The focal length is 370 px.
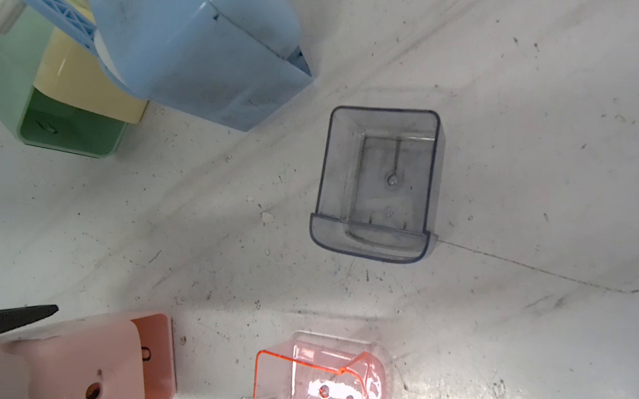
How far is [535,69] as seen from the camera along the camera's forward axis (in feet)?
0.526

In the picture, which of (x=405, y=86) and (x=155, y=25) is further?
(x=405, y=86)

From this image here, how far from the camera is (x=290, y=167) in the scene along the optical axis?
8.57 inches

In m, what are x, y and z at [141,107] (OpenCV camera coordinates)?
(-0.110, -0.053, 0.266)

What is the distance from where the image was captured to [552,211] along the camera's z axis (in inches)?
5.99

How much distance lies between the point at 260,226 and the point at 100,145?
0.133 metres

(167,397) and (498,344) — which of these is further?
(167,397)

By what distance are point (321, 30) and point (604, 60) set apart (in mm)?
139

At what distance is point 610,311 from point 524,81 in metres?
0.101

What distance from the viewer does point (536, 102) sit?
15.9 centimetres

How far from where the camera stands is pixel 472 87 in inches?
6.82

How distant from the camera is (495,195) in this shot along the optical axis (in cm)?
16.4

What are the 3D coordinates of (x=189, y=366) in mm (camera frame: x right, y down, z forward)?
(-80, 99, 243)

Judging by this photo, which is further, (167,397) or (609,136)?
(167,397)

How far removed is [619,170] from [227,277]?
21.0cm

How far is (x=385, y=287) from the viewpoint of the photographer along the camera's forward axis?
0.611ft

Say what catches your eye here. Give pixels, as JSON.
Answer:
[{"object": "clear grey tray", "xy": [379, 184]}]

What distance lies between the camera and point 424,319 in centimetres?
17.6
